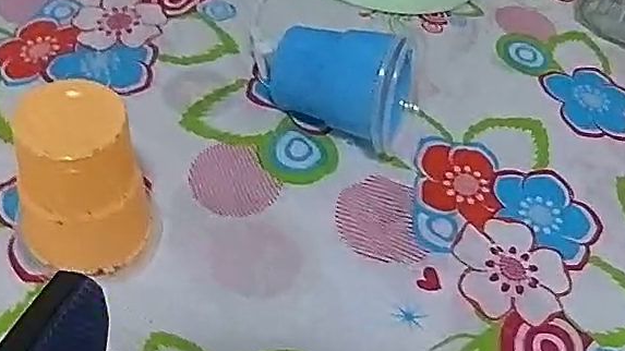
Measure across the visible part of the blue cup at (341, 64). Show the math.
Physical size ~ 6.4 cm
Edge pixels: (316, 124), (357, 28)
Apparent size = sqrt((357 - 316)**2 + (124 - 28)**2) = 104 px
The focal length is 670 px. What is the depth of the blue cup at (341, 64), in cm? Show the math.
Depth = focal length * physical size / apparent size = 670 * 6.4 / 104 = 41.2 cm
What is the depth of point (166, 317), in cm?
29.6
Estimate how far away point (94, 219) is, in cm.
27.9
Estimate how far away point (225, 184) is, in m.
0.371
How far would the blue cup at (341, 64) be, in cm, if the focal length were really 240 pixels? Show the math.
Depth = focal length * physical size / apparent size = 240 * 6.4 / 104 = 14.8 cm
